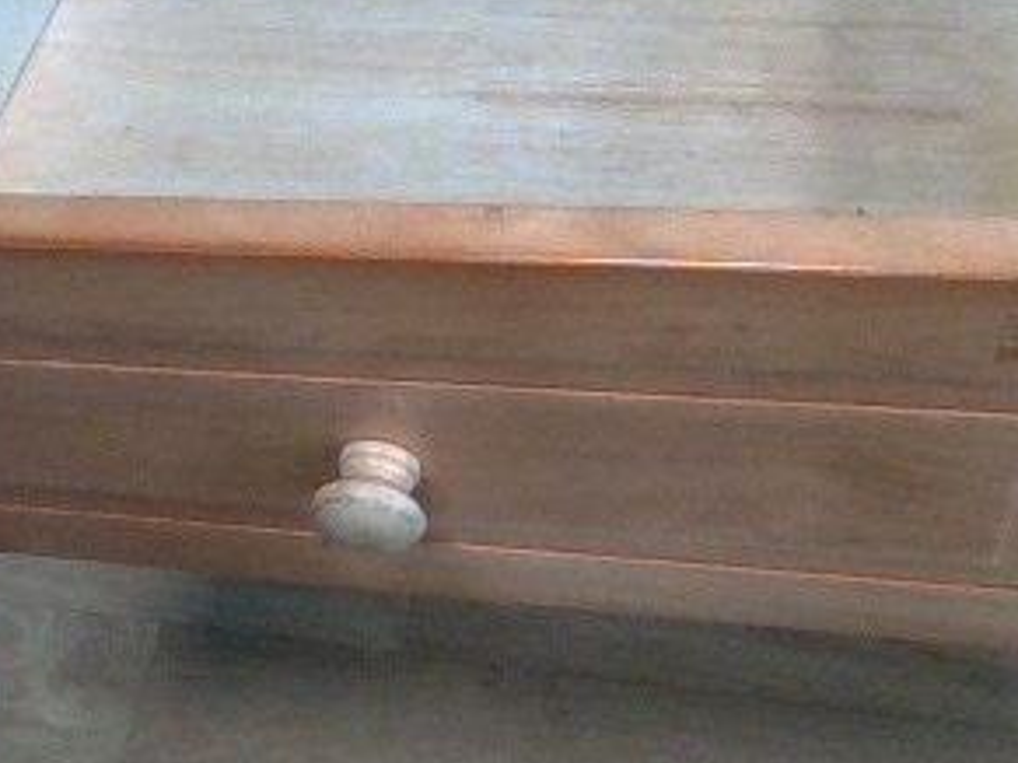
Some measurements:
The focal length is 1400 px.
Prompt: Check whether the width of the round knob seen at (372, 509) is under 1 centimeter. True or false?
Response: False.

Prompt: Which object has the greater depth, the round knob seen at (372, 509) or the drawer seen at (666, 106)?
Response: The drawer.

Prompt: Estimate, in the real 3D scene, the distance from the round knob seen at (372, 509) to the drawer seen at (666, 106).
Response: 177 millimeters.

